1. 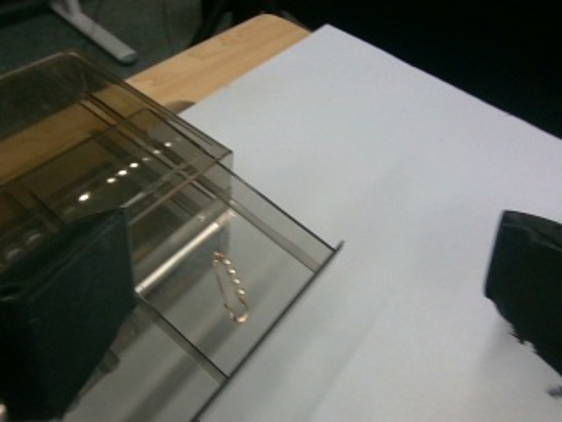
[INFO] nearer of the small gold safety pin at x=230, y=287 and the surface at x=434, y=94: small gold safety pin at x=230, y=287
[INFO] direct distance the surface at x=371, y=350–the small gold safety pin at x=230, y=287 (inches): 4
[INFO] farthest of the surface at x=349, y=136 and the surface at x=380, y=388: surface at x=349, y=136
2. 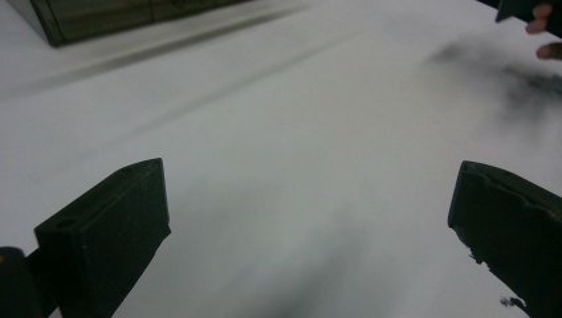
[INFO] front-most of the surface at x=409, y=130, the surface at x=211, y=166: surface at x=211, y=166
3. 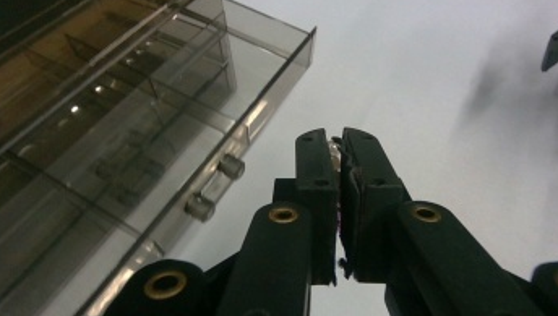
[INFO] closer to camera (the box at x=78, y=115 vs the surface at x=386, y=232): surface at x=386, y=232
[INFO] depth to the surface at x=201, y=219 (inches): 6
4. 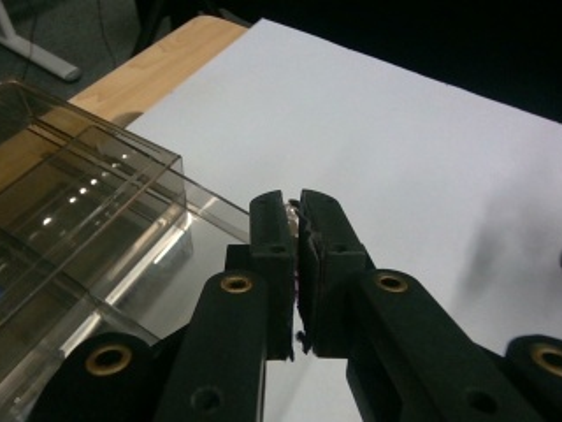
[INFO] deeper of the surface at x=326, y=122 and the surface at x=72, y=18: surface at x=72, y=18
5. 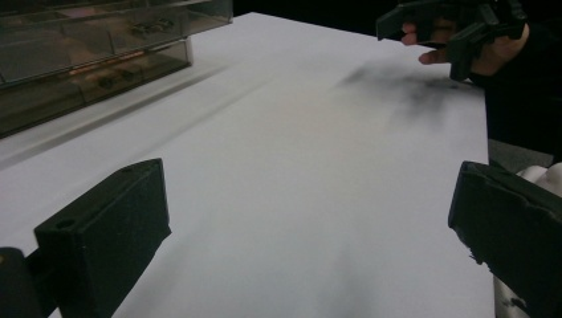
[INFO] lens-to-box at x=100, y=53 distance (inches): 8
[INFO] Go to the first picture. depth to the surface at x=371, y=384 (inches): 10
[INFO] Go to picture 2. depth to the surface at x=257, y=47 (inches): 11
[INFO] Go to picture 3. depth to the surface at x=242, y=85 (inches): 13
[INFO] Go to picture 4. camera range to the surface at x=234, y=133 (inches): 15
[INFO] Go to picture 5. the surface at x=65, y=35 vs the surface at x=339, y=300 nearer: surface at x=339, y=300
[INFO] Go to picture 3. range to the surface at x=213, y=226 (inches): 10
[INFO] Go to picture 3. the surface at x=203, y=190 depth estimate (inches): 7
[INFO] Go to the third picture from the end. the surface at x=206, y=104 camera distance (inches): 11
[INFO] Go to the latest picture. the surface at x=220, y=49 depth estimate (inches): 18
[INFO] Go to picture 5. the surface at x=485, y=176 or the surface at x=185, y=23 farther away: surface at x=185, y=23
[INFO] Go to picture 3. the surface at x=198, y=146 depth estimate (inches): 11
